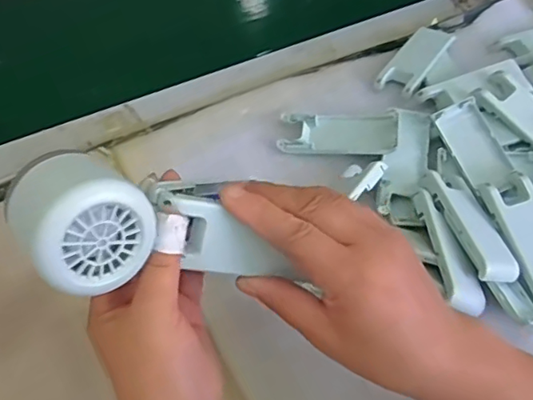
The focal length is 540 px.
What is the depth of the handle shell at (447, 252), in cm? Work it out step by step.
Edges: (426, 189), (472, 316)
Physical size ≈ 10.1 cm
Apparent size = √((472 - 426)² + (316 - 189)²) = 135 px
Distance from the camera = focal length · physical size / apparent size = 540 · 10.1 / 135 = 40.4 cm
